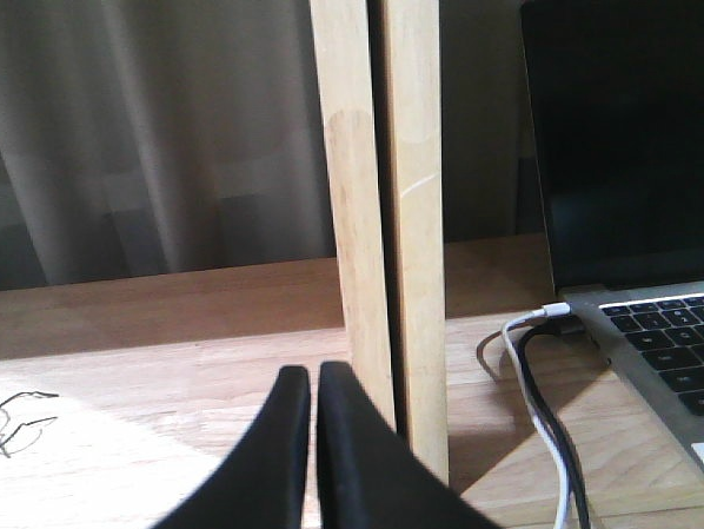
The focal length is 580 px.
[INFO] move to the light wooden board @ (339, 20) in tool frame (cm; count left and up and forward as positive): -1.1, 7.4, 10.7
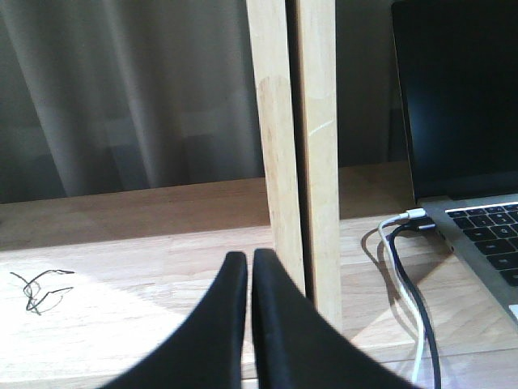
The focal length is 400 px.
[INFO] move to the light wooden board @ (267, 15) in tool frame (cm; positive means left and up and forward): -1.1, 7.3, 10.8
